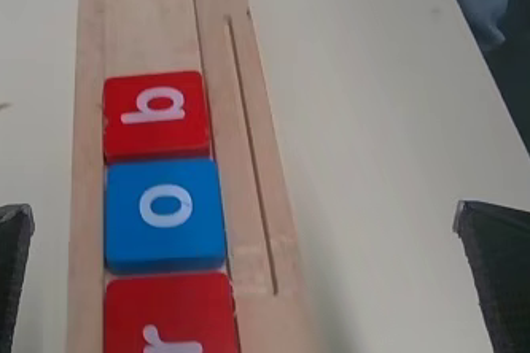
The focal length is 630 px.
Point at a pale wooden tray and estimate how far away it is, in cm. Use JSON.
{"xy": [166, 18], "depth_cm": 20.7}
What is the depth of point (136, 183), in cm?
16.0
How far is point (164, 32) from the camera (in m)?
0.203
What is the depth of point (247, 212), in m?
0.161
